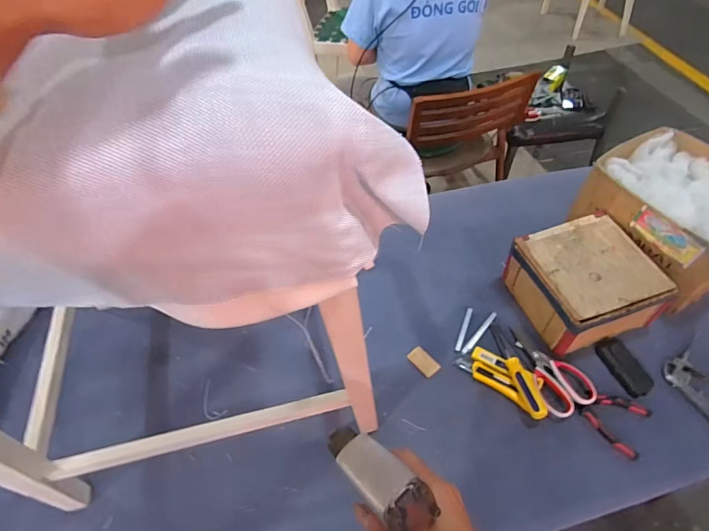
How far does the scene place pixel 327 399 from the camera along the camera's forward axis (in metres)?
0.630

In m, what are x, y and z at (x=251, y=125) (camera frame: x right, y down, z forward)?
(-0.063, -0.086, 0.258)

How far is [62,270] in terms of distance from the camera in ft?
0.938

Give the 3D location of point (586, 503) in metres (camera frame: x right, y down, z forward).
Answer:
(0.385, 0.395, 0.675)

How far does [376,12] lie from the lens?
140.0 cm

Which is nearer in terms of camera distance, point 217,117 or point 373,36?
point 217,117

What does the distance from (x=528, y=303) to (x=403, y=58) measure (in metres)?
1.058

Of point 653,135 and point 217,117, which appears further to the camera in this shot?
point 653,135

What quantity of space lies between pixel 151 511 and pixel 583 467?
0.723m

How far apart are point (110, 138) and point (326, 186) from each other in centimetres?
12.9

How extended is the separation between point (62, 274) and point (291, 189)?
0.544ft

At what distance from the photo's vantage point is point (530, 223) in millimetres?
1071

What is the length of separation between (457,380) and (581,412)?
0.218 m

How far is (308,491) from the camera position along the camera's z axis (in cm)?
69.6

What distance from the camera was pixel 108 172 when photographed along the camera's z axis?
0.243m

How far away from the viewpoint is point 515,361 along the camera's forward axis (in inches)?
30.34

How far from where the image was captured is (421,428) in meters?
0.749

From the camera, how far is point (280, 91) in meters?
0.265

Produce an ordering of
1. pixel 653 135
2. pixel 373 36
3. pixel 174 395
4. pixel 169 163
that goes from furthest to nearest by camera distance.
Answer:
pixel 373 36, pixel 653 135, pixel 174 395, pixel 169 163

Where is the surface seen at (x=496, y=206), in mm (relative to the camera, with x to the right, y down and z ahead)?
(373, -155, 1077)

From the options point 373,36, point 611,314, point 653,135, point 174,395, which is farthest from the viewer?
point 373,36

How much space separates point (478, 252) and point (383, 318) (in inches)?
13.64

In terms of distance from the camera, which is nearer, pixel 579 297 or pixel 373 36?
pixel 579 297
